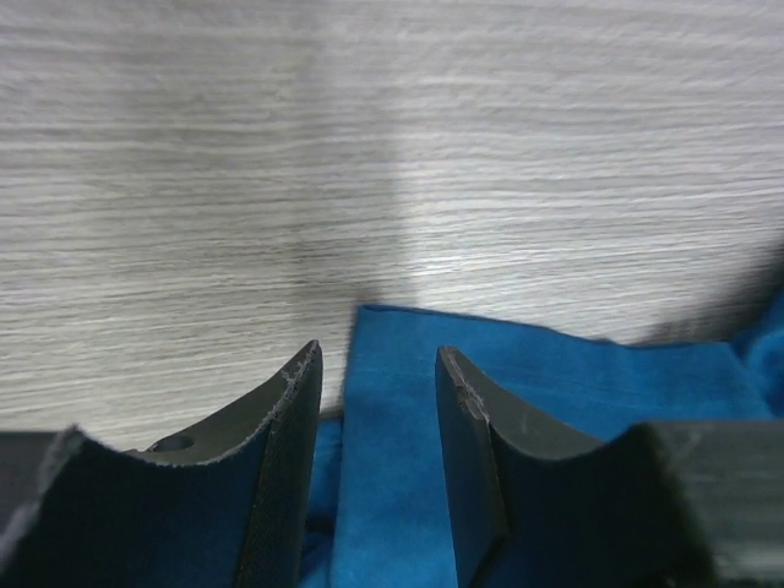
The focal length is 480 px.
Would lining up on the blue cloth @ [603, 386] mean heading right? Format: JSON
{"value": true}
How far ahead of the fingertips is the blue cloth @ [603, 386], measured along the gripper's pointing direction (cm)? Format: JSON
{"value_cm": 1.1}
